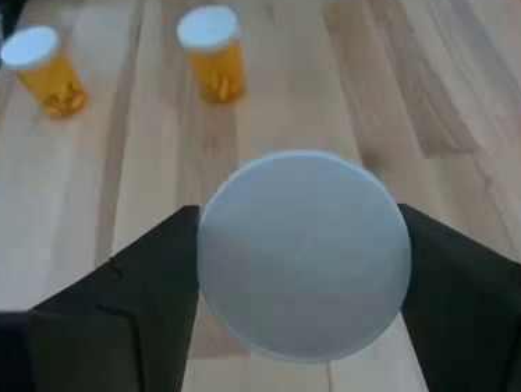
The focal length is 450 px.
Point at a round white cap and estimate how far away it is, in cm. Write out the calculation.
Position in the image: (304, 247)
Edge pixels: (304, 151), (304, 360)
Size in pixels = 360 − 151 = 209 px
Real size ≈ 4.2 cm
Distance from the camera = focal length × real size ÷ size in pixels = 450 × 4.2 ÷ 209 = 9.0 cm
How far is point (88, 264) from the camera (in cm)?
30.2
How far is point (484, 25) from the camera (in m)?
0.388
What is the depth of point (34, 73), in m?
0.348
